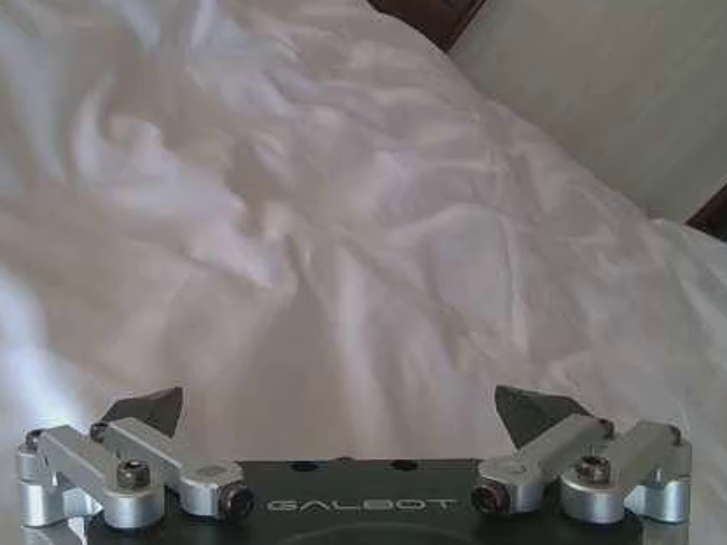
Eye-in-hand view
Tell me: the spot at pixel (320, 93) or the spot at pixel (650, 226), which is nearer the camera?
The spot at pixel (320, 93)
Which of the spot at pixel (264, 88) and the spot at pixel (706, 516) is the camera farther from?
The spot at pixel (264, 88)
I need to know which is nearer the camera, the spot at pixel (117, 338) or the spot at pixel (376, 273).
The spot at pixel (117, 338)
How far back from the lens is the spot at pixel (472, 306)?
Around 475 mm
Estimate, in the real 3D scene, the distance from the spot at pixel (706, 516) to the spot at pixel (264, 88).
Around 434 mm
